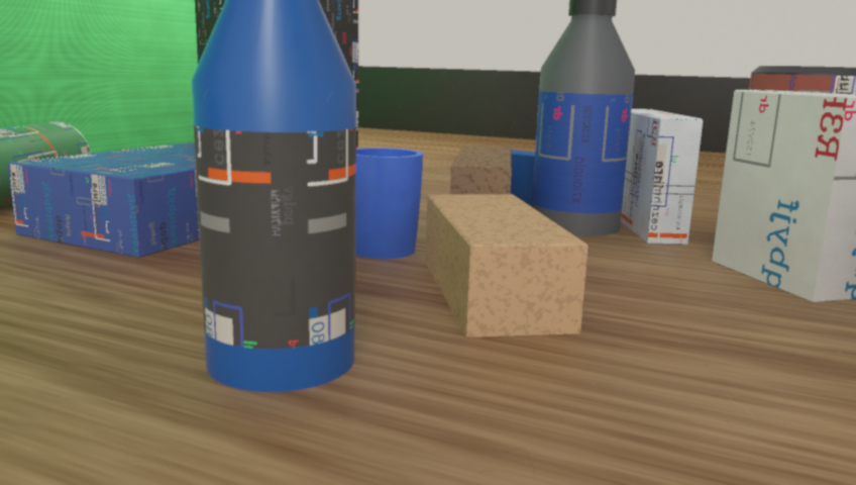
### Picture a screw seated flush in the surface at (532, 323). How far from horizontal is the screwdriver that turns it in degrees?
0 degrees

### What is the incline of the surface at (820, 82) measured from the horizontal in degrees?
90 degrees

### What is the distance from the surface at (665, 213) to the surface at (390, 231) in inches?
7 inches

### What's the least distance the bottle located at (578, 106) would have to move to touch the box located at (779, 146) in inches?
3 inches

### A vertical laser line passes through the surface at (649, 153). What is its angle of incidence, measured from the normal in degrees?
90 degrees

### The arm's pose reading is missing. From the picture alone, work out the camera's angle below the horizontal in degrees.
14 degrees

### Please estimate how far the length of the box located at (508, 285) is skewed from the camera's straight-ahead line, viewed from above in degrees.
9 degrees

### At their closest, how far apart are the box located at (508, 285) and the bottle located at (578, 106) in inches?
3 inches

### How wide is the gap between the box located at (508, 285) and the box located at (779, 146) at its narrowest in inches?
5 inches

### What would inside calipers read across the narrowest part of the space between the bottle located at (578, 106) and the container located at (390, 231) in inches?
4 inches

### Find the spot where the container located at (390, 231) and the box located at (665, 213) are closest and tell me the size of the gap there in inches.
6 inches

